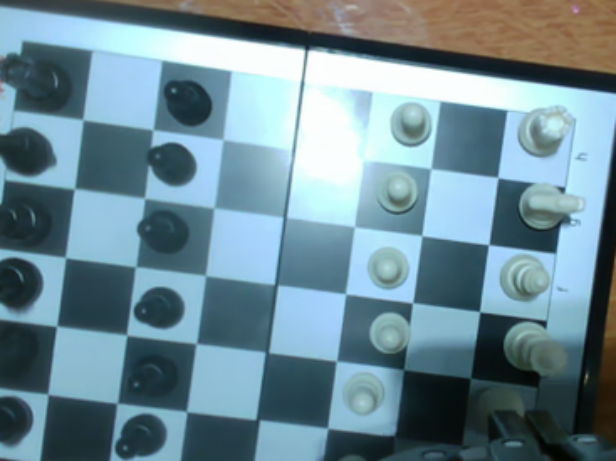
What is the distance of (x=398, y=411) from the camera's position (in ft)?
0.814

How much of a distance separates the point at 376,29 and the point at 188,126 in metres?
0.073

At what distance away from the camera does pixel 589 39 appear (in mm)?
260

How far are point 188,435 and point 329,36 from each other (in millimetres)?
139

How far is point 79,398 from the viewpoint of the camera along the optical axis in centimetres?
25.7

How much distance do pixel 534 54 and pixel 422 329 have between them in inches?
4.10

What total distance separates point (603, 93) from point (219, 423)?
0.550 ft

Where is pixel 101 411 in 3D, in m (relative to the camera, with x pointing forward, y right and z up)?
(0.256, -0.067, -0.059)

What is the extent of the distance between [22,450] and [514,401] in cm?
16.2

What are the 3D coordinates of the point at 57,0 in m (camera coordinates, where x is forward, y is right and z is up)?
(0.261, -0.080, 0.074)

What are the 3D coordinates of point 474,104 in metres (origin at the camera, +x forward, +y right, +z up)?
(0.248, 0.055, 0.042)

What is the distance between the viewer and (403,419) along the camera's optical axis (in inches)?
9.76

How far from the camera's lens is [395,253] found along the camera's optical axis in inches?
9.75

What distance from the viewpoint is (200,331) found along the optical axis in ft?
0.834

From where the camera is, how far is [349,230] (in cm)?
25.1

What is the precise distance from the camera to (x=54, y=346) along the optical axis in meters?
0.258

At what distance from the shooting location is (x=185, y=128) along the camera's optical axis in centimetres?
25.6

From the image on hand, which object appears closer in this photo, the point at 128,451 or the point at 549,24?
the point at 128,451

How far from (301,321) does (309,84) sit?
78 millimetres
